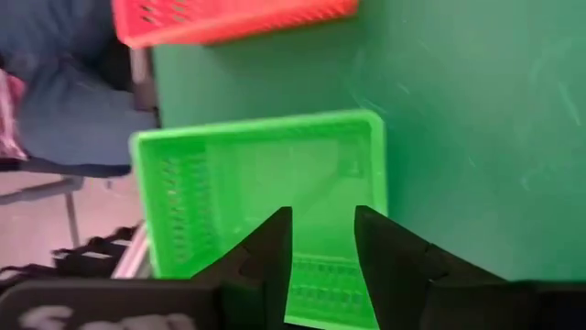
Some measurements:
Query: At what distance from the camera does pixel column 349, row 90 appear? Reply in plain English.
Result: The estimated depth of pixel column 349, row 90 from the camera is 20.1cm.
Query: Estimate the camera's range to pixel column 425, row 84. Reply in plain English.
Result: Measured from the camera, pixel column 425, row 84 is 18.3cm away.
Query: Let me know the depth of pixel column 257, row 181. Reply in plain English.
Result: Measured from the camera, pixel column 257, row 181 is 23.8cm away.
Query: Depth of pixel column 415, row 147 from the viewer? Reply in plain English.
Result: The range from the camera to pixel column 415, row 147 is 19.2cm.
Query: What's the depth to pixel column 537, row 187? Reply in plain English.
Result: The range from the camera to pixel column 537, row 187 is 17.0cm.
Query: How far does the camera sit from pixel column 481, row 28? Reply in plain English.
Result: In camera coordinates, pixel column 481, row 28 has a depth of 16.7cm.
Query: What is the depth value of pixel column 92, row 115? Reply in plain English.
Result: The distance from the camera to pixel column 92, row 115 comes out to 58.5cm.
